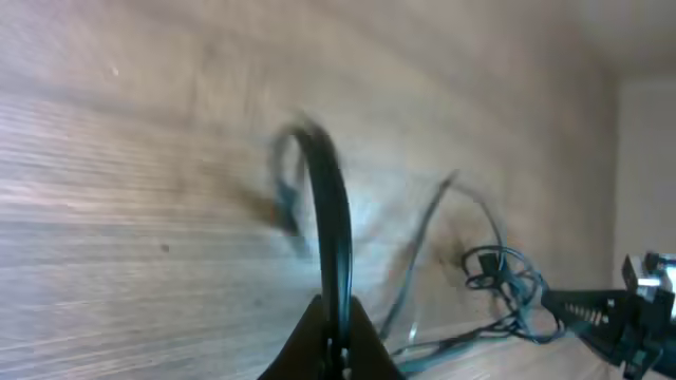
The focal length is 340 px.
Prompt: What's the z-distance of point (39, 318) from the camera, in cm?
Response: Around 13.5 centimetres

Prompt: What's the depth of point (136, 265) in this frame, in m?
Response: Around 0.157 metres

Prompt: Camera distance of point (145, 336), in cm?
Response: Around 15.9 centimetres

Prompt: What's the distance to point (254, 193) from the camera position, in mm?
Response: Around 194 millimetres

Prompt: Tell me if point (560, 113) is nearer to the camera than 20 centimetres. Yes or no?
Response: No

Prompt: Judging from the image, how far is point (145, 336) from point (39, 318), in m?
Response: Around 0.041 metres

